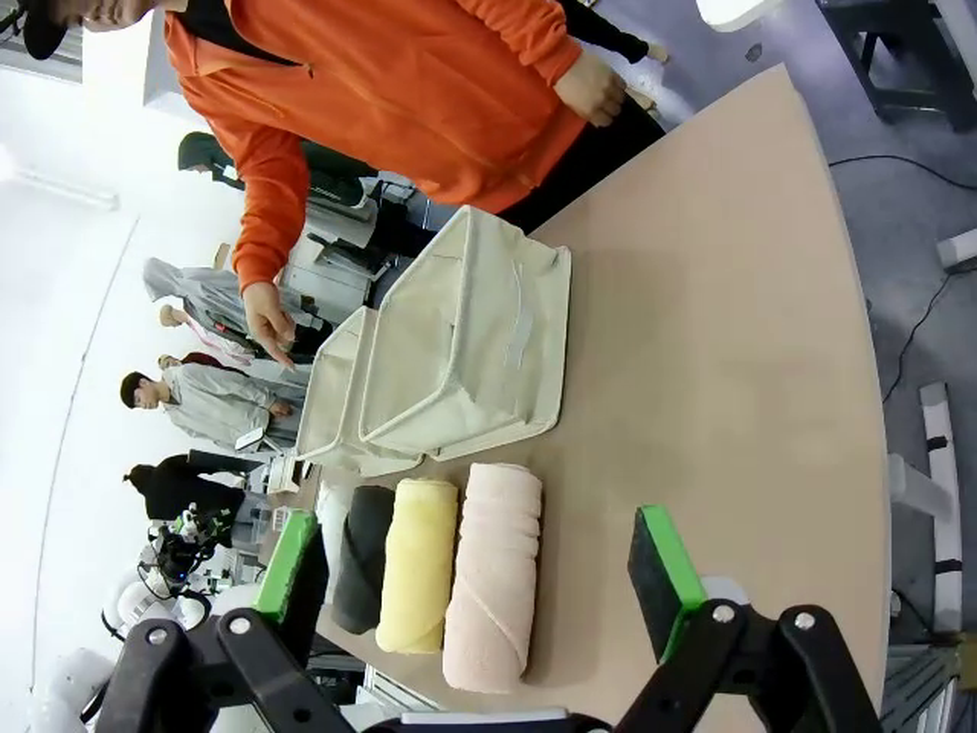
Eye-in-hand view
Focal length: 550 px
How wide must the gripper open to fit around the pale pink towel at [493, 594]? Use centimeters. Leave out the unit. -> 7.2
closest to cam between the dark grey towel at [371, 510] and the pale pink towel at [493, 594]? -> pale pink towel
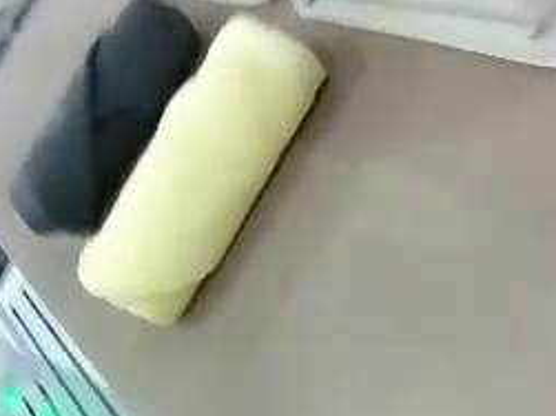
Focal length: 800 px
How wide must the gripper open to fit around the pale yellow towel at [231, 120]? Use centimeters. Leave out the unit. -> 7.8
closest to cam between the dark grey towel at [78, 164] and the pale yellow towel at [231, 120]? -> pale yellow towel
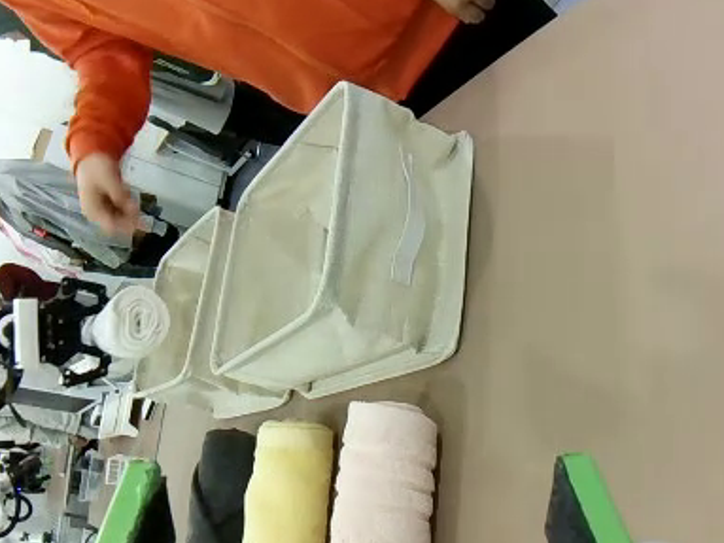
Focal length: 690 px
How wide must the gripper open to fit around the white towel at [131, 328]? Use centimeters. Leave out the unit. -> 9.0
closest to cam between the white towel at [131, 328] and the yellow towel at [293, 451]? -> yellow towel
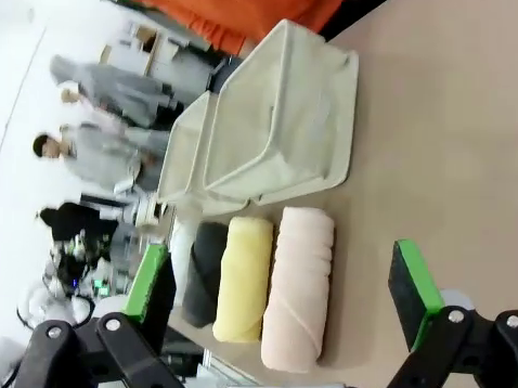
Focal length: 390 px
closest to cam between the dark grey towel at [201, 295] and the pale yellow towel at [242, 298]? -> pale yellow towel
